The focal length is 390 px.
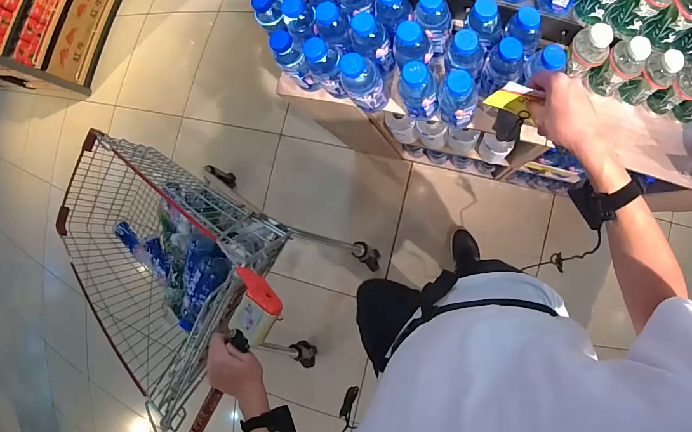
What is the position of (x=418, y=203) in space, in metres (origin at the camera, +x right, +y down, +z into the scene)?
(0.279, -0.048, 1.477)

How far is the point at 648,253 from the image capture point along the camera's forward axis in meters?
0.354

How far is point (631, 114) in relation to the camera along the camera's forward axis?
646mm

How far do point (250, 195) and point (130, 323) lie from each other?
83.0cm

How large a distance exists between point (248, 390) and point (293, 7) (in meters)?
0.656

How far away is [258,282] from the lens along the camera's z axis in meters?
0.645

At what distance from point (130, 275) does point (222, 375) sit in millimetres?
752

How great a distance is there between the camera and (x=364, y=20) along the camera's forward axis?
23.30 inches

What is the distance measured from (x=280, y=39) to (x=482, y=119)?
422mm

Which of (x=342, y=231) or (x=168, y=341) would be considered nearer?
(x=168, y=341)

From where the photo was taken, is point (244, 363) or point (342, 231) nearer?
point (244, 363)

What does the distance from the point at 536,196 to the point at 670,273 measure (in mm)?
1102

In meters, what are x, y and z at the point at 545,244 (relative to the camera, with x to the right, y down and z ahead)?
(0.753, 0.115, 1.340)

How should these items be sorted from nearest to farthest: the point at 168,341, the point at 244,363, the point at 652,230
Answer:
the point at 652,230, the point at 244,363, the point at 168,341

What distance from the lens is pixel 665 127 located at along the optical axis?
615 mm

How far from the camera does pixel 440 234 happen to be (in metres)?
1.470

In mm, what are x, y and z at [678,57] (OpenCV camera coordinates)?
(542, -262, 429)

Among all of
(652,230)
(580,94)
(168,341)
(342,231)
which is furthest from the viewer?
(342,231)

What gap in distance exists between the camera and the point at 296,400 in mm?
1418

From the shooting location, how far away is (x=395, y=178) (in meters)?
1.516

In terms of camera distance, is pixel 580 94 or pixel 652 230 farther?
pixel 580 94

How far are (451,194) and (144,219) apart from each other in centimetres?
114.4

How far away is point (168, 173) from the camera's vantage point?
116.3cm
